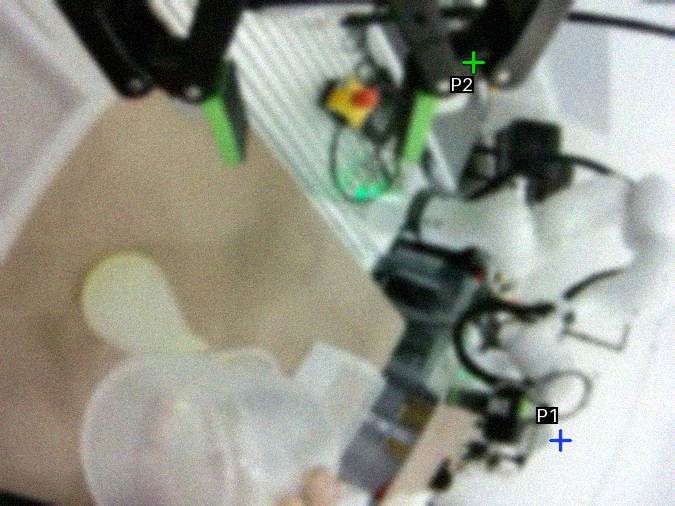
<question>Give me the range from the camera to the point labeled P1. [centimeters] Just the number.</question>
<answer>285.4</answer>
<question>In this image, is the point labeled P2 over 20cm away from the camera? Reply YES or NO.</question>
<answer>NO</answer>
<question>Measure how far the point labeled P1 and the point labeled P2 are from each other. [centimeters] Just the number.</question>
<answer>394.3</answer>
